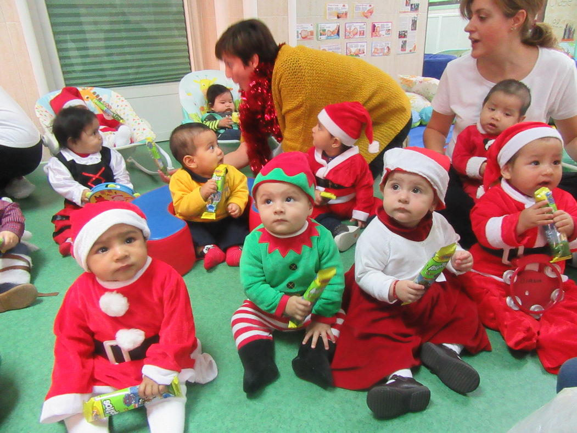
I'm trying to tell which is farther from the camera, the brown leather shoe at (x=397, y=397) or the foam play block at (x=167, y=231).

foam play block

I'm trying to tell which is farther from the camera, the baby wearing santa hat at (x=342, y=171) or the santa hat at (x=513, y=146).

baby wearing santa hat

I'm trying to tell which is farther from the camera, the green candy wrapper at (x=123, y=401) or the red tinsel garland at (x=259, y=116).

red tinsel garland

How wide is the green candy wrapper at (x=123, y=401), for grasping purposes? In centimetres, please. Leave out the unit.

4.2

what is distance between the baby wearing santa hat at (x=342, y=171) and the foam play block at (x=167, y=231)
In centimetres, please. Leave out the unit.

54.8

